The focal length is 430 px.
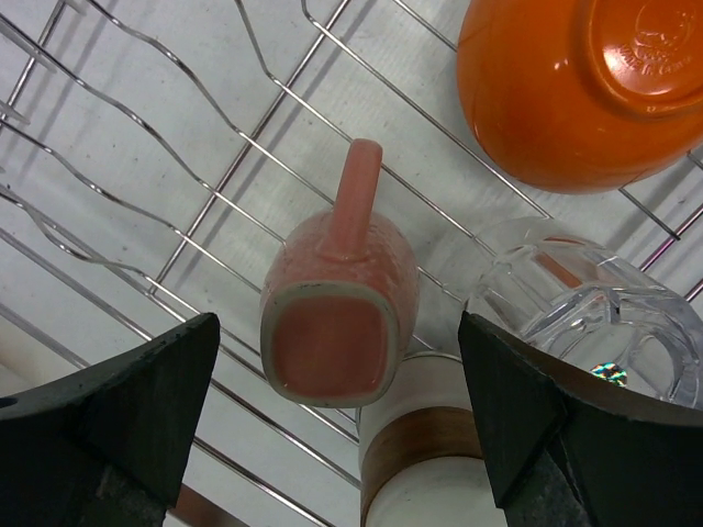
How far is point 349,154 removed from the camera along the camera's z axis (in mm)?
162

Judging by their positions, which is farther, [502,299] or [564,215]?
[564,215]

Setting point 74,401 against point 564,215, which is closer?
point 74,401

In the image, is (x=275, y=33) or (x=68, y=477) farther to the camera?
(x=275, y=33)

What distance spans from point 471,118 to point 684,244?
0.471 feet

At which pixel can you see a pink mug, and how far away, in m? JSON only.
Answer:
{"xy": [335, 313], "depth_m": 0.131}

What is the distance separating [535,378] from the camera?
3.46 inches

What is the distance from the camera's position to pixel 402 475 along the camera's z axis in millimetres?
151

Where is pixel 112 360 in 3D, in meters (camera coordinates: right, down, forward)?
(-0.057, 0.022, 0.098)

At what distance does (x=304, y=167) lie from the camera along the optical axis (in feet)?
0.762

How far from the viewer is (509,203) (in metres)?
0.231

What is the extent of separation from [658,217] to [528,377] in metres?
0.192

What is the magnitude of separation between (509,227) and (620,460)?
0.157 meters

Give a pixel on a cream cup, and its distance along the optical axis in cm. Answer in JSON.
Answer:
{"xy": [423, 462], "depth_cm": 15.1}

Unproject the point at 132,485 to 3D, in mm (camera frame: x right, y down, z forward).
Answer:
(-48, 46, 89)

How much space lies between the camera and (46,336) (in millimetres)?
268

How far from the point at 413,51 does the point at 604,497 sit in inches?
8.19

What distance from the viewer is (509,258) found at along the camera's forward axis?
0.171m

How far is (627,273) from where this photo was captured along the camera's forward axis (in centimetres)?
14.0

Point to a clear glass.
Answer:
(588, 318)
